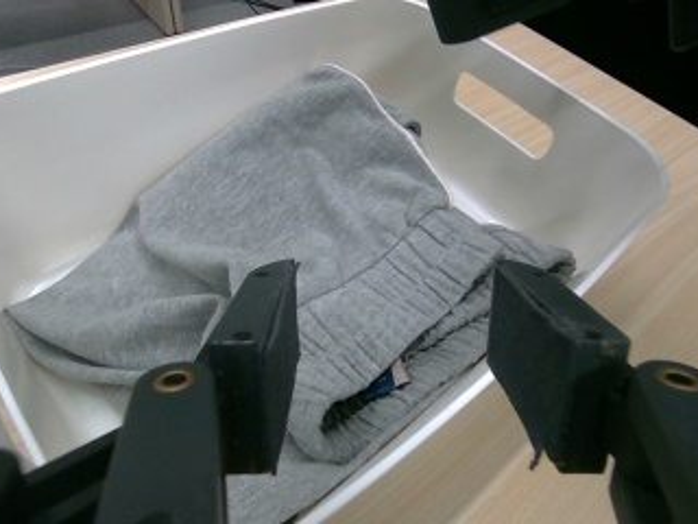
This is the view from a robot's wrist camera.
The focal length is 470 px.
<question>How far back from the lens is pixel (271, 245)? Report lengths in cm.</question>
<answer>roughly 24.0 cm</answer>
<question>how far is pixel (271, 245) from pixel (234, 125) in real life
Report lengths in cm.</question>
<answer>roughly 7.3 cm</answer>
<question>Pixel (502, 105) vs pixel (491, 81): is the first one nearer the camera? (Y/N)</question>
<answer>N</answer>
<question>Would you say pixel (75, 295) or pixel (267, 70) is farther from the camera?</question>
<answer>pixel (267, 70)</answer>
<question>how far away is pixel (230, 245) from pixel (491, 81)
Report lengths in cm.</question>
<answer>roughly 17.1 cm</answer>
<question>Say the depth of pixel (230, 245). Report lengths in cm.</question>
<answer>roughly 23.8 cm</answer>
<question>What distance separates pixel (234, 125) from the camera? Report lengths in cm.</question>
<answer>roughly 25.9 cm</answer>
